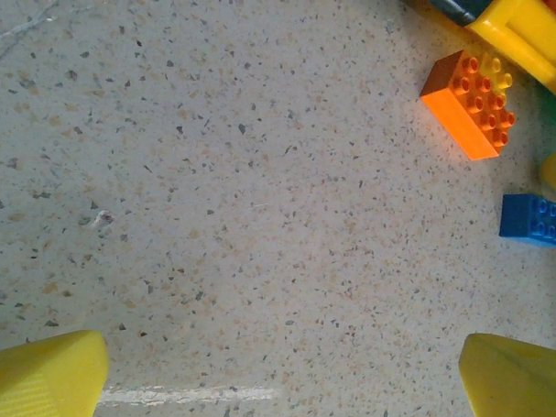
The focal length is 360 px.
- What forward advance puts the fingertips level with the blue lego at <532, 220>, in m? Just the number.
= 0.16
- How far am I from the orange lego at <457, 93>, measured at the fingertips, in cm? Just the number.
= 19
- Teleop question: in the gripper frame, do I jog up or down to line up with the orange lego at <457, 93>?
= up
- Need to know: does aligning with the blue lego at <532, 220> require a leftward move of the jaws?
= nope
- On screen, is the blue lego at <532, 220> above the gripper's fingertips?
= yep
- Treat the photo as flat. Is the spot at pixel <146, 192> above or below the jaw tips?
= above
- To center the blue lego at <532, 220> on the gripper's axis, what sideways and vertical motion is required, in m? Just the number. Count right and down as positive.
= (0.18, 0.04)
